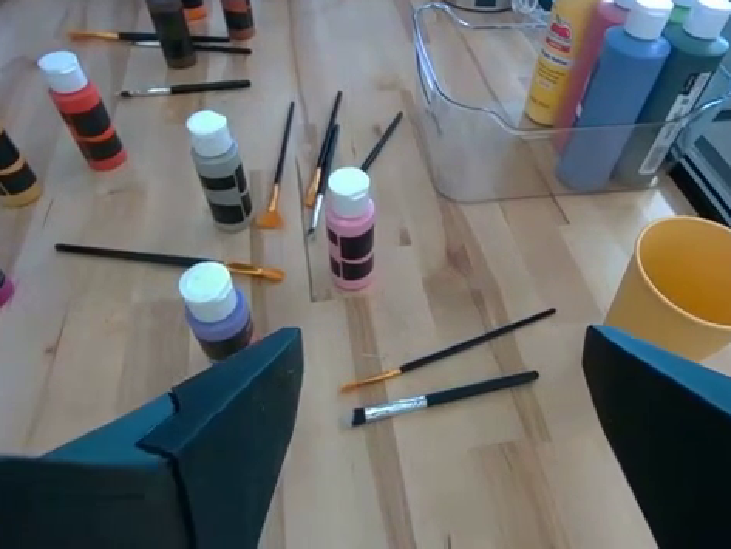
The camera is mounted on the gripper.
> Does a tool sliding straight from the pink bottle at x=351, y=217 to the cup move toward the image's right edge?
yes
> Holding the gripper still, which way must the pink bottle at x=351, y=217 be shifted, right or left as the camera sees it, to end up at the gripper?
right
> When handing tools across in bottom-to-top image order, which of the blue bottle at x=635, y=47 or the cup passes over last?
the blue bottle
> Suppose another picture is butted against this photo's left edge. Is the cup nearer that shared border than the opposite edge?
no
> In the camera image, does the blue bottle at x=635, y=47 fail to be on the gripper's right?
no
